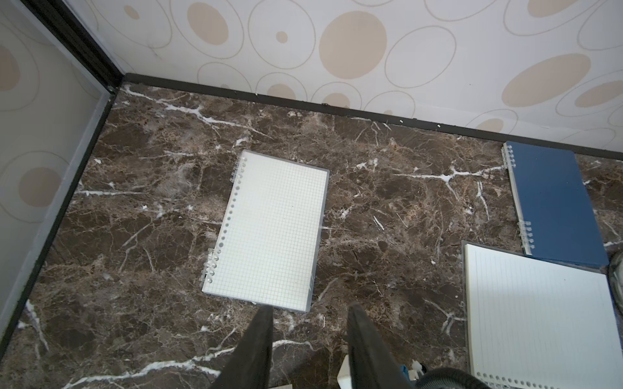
The gap from the gripper tips to the small notebook is around 24.9 centimeters.
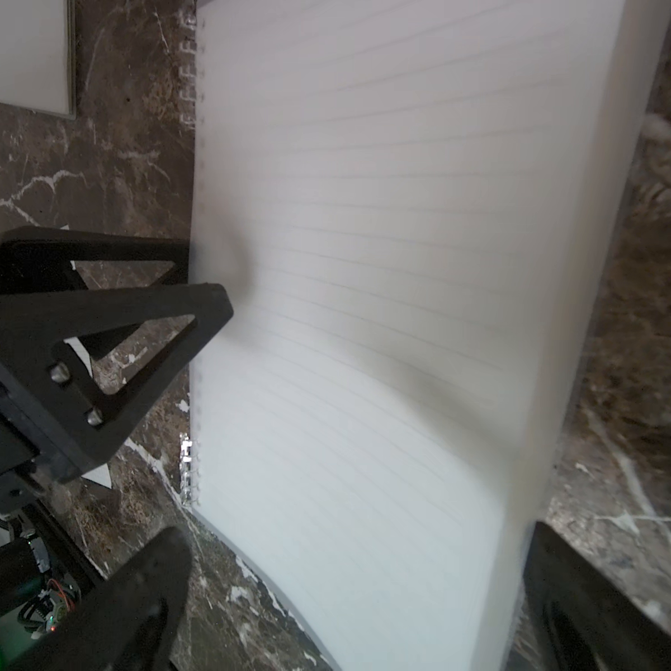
The gap from the gripper tips to the page seen at column 399, row 291 is around 8.0 centimeters.
